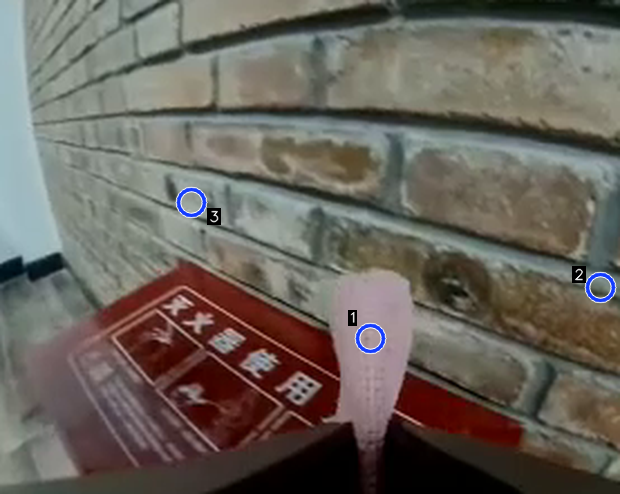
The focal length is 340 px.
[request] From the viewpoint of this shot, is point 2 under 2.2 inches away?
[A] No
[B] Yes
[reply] A
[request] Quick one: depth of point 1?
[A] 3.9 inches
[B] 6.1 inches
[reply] A
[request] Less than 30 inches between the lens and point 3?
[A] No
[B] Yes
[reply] B
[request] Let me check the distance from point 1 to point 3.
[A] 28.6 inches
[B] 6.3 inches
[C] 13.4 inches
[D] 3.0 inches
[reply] C
